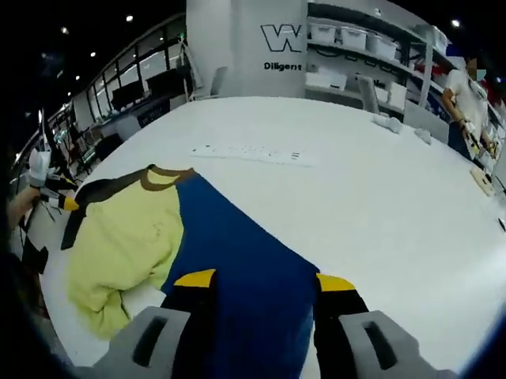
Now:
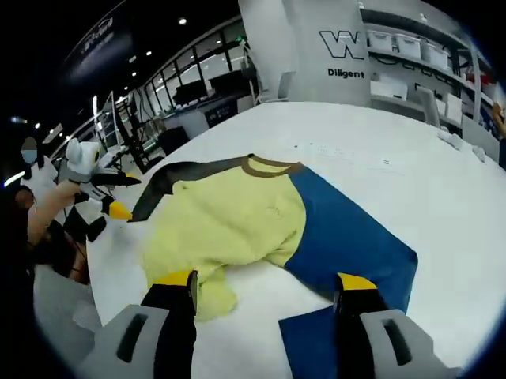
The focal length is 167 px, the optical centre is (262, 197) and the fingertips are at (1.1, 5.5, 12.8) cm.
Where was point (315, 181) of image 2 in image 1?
[201, 190]
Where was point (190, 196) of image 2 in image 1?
[97, 218]
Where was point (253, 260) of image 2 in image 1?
[133, 285]
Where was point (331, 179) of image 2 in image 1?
[223, 185]
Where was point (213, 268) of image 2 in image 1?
[106, 294]
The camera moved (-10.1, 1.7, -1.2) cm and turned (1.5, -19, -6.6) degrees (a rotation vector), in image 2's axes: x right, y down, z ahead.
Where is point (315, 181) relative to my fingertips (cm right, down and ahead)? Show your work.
Same point in image 1: (201, 190)
Lens distortion: too large to triangulate
Depth by eye ≈ 28.4 cm
Right of the camera ≈ 9.3 cm
Down from the camera ≈ -2.7 cm
Offset = (right, down, depth) − fingertips = (9.3, -2.7, 28.4) − (1.1, 5.5, 12.8) = (8.2, -8.2, 15.6) cm
Between the fingers? no
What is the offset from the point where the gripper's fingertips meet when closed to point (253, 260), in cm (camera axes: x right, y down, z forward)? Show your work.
Same point in image 1: (133, 285)
Lens distortion: too large to triangulate
Depth by eye ≈ 18.8 cm
Right of the camera ≈ -1.0 cm
Down from the camera ≈ 7.6 cm
Offset = (right, down, depth) − fingertips = (-1.0, 7.6, 18.8) − (1.1, 5.5, 12.8) = (-2.1, 2.1, 6.0) cm
Between the fingers? no
